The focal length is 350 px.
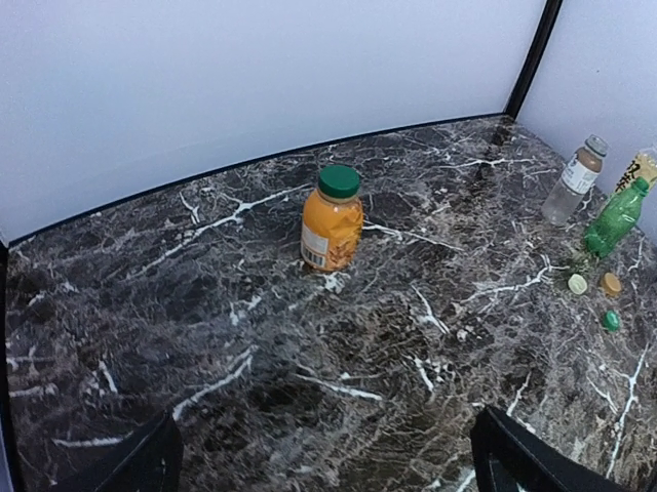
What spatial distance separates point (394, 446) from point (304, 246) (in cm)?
23.1

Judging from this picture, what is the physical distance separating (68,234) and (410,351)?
1.512 ft

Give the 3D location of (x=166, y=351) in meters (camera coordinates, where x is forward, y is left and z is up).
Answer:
(0.321, 0.154, -0.104)

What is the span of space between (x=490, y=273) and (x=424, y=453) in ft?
0.839

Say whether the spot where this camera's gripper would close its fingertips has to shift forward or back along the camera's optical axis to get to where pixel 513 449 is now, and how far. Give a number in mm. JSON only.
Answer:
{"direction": "back", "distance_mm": 25}

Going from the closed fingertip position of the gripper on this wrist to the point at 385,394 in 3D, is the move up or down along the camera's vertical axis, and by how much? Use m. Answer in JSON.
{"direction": "down", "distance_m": 0.089}

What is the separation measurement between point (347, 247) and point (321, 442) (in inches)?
7.99

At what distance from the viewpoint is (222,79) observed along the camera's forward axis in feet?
1.426

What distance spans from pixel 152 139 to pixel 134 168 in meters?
0.053

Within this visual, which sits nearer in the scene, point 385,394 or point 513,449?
point 513,449

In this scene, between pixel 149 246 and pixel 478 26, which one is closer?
pixel 149 246

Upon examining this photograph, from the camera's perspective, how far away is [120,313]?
1.118ft

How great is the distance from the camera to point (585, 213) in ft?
1.838

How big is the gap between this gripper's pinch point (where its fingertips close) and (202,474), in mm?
237

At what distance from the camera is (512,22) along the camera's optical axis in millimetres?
613

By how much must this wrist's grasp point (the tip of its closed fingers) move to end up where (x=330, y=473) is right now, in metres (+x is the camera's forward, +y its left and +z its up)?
(0.172, -0.006, -0.143)

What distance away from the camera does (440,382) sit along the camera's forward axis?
0.329 meters

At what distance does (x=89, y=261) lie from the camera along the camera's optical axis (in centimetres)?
37.7

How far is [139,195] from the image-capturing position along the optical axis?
0.484 metres

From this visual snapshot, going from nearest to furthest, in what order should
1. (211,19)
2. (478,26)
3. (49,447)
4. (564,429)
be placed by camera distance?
1. (49,447)
2. (564,429)
3. (211,19)
4. (478,26)

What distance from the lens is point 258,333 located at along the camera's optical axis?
348mm

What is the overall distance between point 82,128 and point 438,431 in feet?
1.780

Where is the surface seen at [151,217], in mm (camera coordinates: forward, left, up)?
(435, 225, 39)

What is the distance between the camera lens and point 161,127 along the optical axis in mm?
437

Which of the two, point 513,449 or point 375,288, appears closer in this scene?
point 513,449

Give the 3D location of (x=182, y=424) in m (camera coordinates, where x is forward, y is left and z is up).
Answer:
(0.276, 0.125, -0.162)

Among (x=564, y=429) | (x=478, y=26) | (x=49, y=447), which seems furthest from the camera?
(x=478, y=26)
